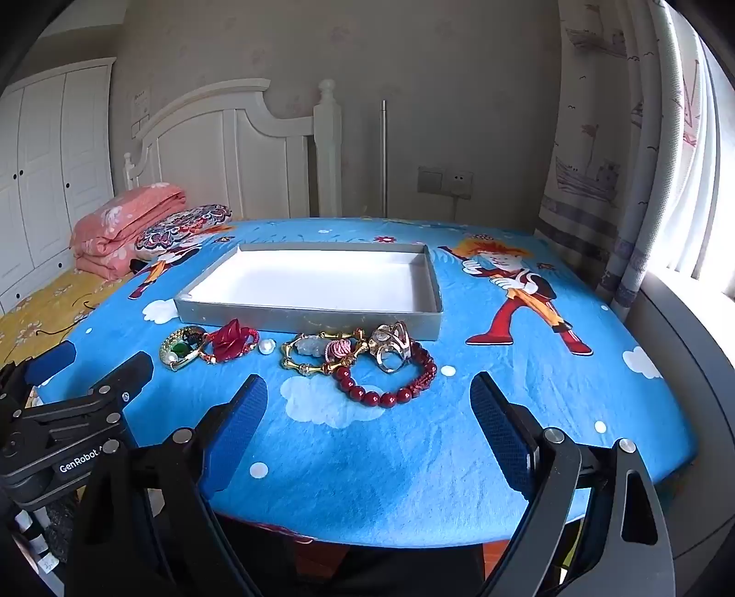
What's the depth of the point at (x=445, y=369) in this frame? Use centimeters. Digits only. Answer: 23.1
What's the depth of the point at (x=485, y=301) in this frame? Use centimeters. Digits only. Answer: 32.3
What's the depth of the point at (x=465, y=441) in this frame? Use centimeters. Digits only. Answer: 17.1
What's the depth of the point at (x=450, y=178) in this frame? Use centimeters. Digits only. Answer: 81.7
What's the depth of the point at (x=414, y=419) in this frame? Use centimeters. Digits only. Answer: 19.0
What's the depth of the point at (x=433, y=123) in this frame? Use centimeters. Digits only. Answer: 74.0
